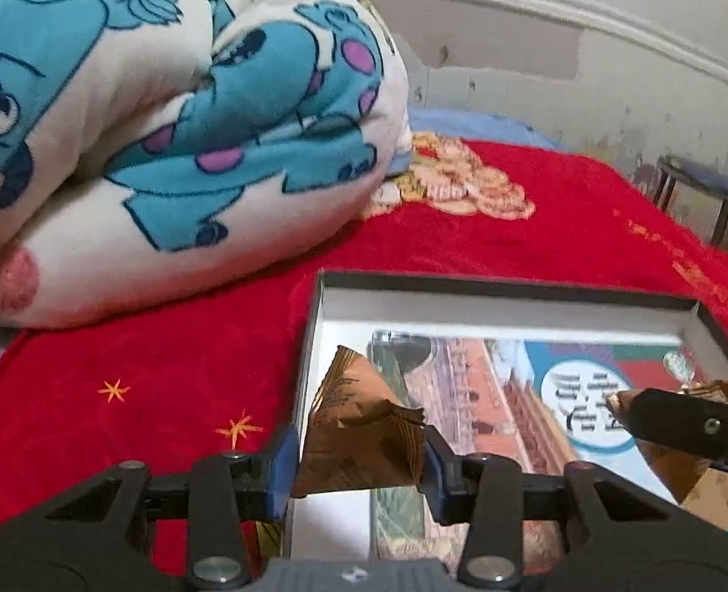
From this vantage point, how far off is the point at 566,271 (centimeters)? About 40.8 cm.
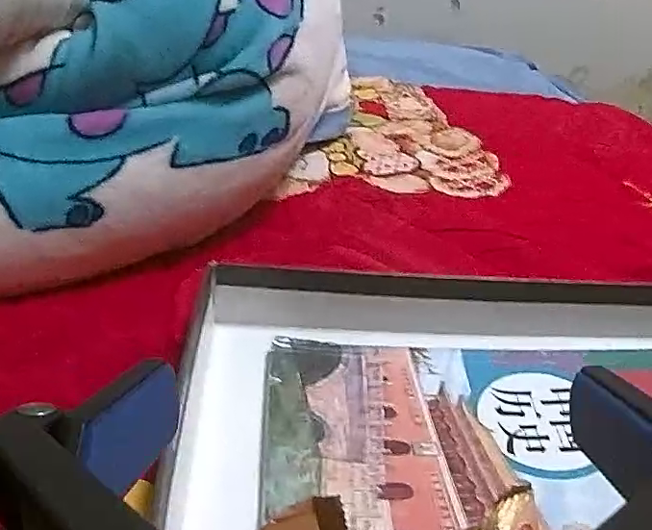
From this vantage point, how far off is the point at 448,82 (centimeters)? About 91.1 cm.
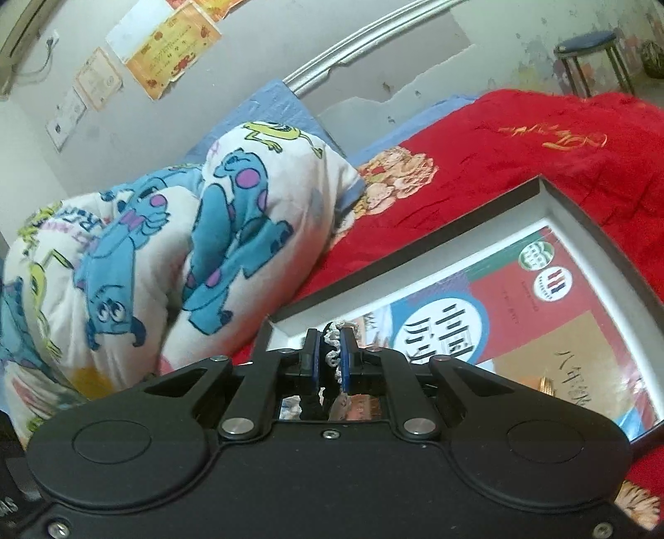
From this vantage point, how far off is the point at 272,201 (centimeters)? About 40.0 cm.
